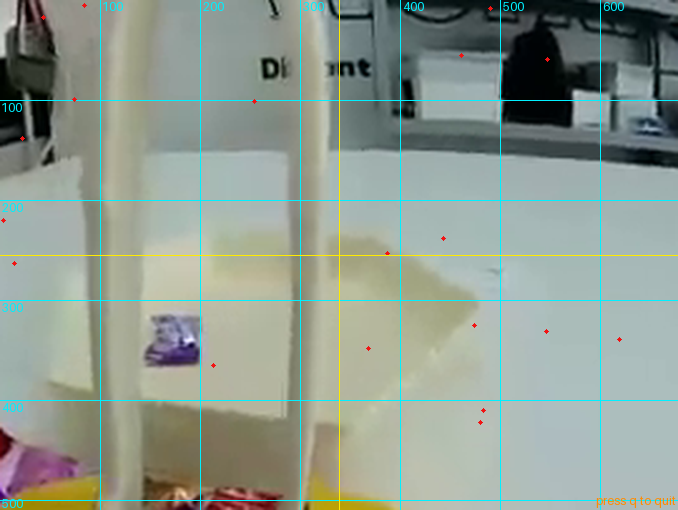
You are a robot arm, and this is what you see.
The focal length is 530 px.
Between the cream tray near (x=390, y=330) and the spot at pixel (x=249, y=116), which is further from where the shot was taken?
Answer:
the spot at pixel (x=249, y=116)
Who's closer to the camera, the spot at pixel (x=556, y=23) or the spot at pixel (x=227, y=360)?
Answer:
the spot at pixel (x=227, y=360)
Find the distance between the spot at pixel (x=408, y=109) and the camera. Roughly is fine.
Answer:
about 218 cm
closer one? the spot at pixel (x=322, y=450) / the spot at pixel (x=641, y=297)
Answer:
the spot at pixel (x=322, y=450)
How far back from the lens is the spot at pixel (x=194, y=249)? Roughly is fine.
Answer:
about 34 cm
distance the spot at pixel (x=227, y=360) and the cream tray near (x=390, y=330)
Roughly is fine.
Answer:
about 9 cm
